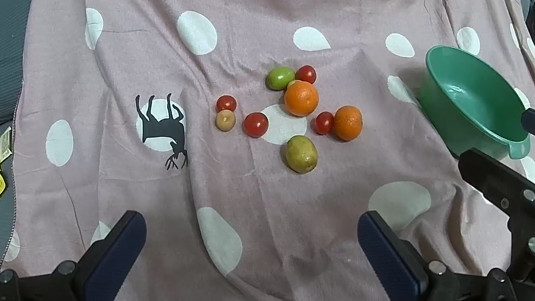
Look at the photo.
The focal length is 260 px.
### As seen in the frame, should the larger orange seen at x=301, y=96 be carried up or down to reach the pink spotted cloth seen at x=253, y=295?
Down.

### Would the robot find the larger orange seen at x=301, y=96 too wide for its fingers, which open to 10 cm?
No.

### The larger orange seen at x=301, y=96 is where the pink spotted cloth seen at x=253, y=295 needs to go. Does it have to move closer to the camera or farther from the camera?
Farther.

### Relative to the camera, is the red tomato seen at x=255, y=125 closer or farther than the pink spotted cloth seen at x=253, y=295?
Farther.

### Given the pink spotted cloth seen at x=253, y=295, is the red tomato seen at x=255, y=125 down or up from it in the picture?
Up.

